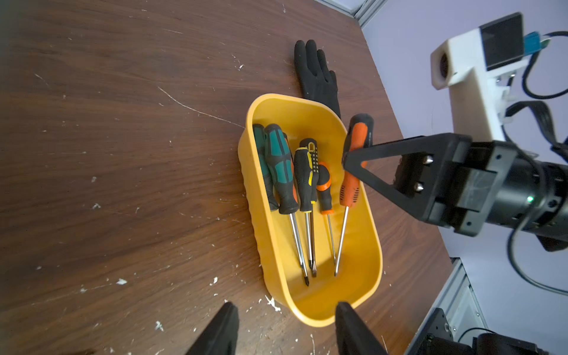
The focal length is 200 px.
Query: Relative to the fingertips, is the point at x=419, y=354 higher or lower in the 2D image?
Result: lower
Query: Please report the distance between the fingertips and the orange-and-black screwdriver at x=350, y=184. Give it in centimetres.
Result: 13.9 centimeters
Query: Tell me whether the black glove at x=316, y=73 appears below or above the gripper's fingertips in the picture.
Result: above
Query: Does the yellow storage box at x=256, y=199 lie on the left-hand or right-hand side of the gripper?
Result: left
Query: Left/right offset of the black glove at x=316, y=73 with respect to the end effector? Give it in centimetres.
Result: right: 6.1 centimeters
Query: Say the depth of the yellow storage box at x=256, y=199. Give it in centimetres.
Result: 21.4 centimeters
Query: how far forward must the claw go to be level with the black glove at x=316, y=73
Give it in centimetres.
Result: 36.8 centimeters
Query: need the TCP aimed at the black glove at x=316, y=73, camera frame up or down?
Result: up
